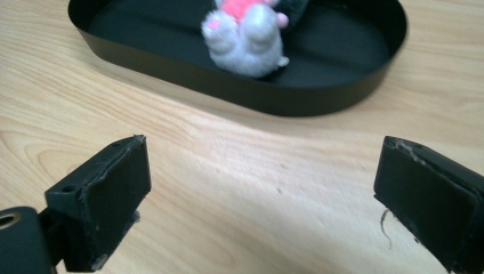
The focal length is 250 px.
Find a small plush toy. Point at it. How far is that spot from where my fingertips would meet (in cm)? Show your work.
Where the fingertips would meet: at (261, 151), depth ≈ 11.2 cm
Small plush toy: at (242, 25), depth ≈ 16.0 cm
Ahead = object depth − fingertip depth = 16.0 − 11.2 = 4.8 cm
Right of the fingertips ≈ -0.8 cm
Down from the fingertips ≈ -7.8 cm
Straight-line distance = √(ahead² + right² + down²) = √(4.8² + (-0.8)² + (-7.8)²) = 9.2 cm
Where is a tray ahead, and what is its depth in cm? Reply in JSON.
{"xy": [142, 33], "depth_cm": 24.2}
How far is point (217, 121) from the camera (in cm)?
17.7
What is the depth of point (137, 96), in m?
0.197
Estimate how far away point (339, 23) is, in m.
0.224
